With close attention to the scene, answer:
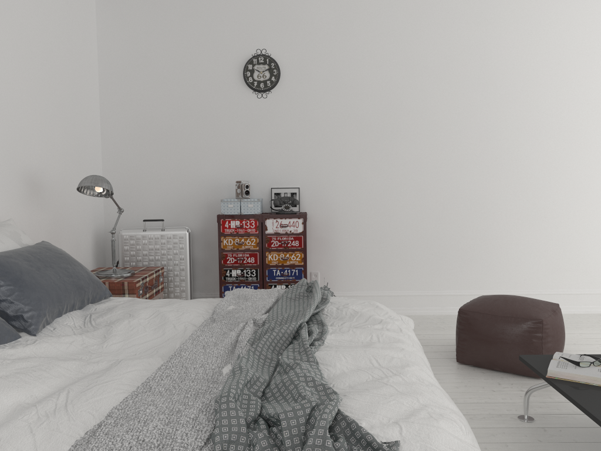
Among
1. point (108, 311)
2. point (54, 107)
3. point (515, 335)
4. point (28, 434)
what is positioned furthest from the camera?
point (54, 107)

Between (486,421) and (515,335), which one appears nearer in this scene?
(486,421)

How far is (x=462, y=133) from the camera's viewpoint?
4.57 m

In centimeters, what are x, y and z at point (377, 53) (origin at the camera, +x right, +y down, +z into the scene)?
(67, -150, 453)

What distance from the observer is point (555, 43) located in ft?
14.8

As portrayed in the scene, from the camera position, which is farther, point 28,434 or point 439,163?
point 439,163

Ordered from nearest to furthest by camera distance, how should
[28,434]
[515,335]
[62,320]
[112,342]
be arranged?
1. [28,434]
2. [112,342]
3. [62,320]
4. [515,335]

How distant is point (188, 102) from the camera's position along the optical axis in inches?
181

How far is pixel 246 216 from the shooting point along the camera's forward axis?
4.37 metres

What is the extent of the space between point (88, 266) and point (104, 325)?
7.13ft

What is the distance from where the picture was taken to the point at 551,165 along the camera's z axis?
4.57 m

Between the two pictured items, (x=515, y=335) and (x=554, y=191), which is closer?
(x=515, y=335)

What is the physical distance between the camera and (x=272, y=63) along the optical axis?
4525 mm

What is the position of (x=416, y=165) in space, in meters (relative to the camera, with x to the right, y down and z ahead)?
(1.02, -0.53, 4.60)

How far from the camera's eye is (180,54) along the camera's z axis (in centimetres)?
457

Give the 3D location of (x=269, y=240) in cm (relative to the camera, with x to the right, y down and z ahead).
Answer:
(-26, 13, 439)

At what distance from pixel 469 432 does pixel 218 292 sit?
3.43 metres

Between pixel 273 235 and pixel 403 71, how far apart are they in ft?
5.98

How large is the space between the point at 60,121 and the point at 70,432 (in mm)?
3104

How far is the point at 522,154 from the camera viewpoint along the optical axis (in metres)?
4.57

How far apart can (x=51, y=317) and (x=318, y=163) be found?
9.11 feet

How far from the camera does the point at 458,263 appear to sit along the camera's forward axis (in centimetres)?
465

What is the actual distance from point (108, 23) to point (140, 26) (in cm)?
28
